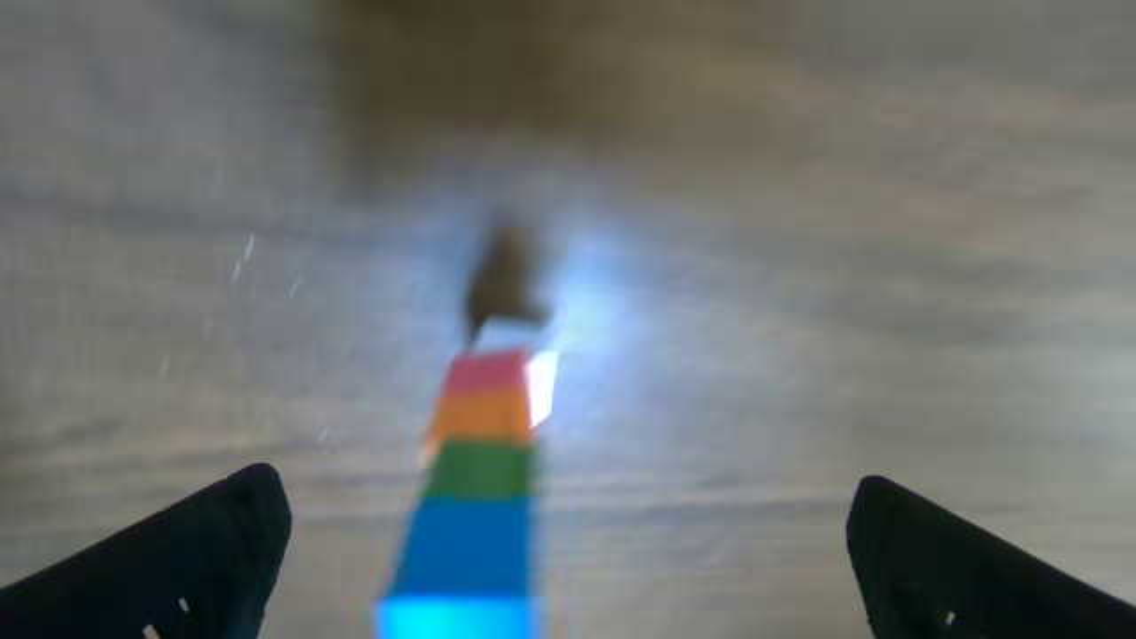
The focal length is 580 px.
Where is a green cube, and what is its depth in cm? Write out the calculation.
Position in the image: (483, 469)
Opposite edges: (433, 468), (534, 472)
Size in the image = sqrt((534 - 433)**2 + (472 - 468)**2) = 101 px
Actual size ~ 2.4 cm
Distance from the camera = focal length * actual size / size in the image = 580 * 2.4 / 101 = 13.8 cm
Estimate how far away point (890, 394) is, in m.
0.236
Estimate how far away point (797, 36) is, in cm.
18.8
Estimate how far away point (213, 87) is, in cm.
18.7
